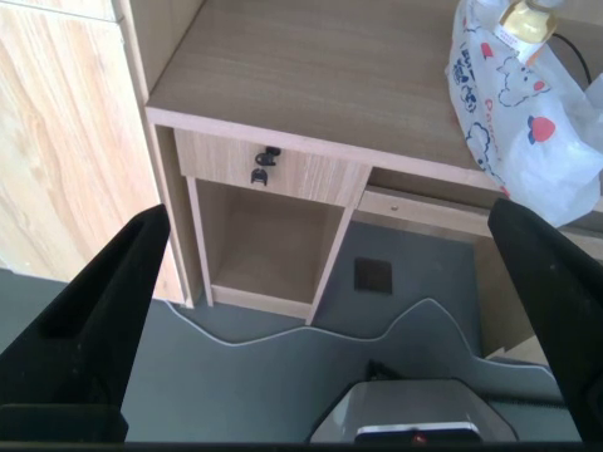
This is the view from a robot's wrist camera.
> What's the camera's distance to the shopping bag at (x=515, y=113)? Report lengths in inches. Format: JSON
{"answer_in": 17.9}
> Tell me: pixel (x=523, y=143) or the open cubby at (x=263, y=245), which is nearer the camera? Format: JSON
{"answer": "pixel (x=523, y=143)"}
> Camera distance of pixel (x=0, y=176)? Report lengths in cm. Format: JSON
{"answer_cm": 68.3}
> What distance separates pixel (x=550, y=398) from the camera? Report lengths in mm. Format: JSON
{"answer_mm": 1067}
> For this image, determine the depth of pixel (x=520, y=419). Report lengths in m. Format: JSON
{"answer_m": 1.026}
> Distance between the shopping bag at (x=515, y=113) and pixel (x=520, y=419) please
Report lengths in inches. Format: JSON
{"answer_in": 35.3}
